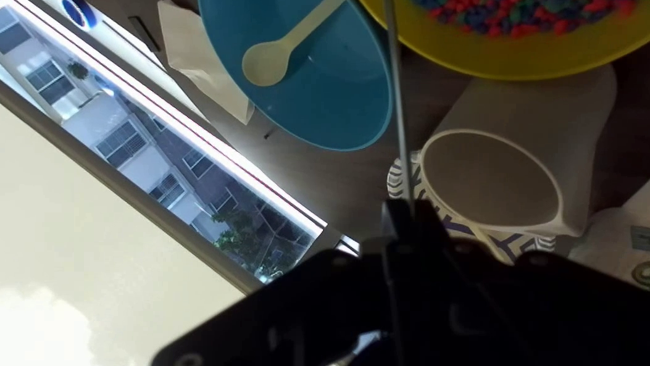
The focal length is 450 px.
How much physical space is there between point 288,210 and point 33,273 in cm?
55.4

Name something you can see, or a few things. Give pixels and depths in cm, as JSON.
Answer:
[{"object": "blue bowl", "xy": [345, 112], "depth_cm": 38.4}, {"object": "pale spoon", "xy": [268, 62], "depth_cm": 38.2}]

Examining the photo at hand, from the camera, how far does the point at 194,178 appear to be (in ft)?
3.937

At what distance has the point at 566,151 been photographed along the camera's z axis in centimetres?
22.1

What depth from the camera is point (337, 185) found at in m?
0.565

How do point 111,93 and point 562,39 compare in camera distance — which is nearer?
point 562,39

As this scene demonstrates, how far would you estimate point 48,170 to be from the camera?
96.2 centimetres

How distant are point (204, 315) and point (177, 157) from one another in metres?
0.498

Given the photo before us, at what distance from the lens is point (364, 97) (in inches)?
14.82

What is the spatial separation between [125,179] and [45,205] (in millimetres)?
162

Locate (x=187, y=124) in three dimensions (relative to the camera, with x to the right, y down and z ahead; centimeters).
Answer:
(-35.8, -15.3, 118.1)

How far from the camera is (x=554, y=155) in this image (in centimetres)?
21.5

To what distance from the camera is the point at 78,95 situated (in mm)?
1265

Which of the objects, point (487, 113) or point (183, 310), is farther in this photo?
point (183, 310)

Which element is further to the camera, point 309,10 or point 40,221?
point 40,221

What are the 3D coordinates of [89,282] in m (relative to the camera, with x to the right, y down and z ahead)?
(-0.454, 0.193, 0.876)

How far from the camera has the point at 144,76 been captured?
1.187 meters

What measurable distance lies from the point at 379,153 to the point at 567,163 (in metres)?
0.247
